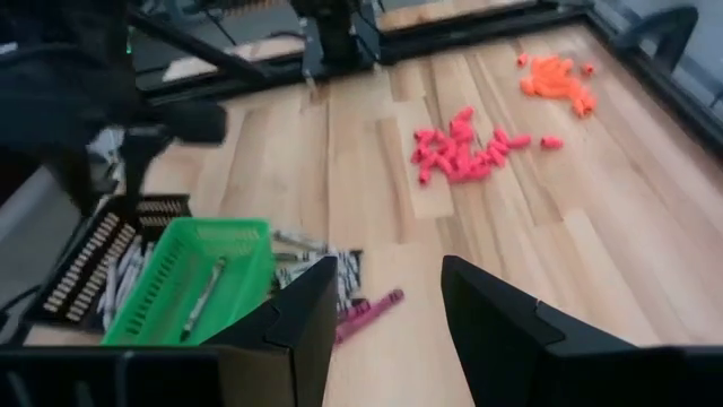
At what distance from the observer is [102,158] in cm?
55.4

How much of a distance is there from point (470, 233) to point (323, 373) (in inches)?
11.81

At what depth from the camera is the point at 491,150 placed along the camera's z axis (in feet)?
1.339

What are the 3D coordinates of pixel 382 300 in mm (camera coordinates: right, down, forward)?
(22, 85, 330)

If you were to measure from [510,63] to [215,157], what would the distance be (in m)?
0.438

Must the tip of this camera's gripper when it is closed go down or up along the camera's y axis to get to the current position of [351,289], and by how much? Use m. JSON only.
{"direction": "down", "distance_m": 0.060}

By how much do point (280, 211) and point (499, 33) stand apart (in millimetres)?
424

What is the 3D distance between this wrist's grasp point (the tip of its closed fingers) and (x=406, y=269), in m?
0.246

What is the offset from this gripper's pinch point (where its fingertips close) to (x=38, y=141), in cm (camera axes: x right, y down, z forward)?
(-21.4, -5.9, 12.3)

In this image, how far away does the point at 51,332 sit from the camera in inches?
15.17

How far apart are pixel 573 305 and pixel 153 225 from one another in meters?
0.448

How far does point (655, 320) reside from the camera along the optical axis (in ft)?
0.917

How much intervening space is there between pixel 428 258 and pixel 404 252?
2.4cm

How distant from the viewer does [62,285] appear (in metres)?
0.372

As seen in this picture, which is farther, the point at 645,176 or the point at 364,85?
the point at 364,85

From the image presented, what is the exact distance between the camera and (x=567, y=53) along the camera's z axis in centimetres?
50.6

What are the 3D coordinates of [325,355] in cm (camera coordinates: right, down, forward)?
(-0.8, 3.5, 8.6)

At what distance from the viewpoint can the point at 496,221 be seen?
363mm

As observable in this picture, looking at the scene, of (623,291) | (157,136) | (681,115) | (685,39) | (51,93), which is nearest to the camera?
(51,93)

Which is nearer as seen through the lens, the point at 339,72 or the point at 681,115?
the point at 681,115

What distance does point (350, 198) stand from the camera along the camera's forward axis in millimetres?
419

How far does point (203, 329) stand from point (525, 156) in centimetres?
38.0

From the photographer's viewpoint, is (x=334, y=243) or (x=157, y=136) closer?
(x=157, y=136)

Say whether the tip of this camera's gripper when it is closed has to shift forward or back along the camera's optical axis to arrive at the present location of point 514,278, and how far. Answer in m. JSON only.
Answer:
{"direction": "forward", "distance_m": 0.213}

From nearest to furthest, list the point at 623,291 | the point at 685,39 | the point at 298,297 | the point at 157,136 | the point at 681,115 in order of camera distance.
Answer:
the point at 298,297
the point at 157,136
the point at 623,291
the point at 681,115
the point at 685,39

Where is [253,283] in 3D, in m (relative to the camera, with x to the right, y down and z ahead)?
(-0.093, 0.069, 0.326)

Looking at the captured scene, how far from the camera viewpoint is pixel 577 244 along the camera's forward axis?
331 millimetres
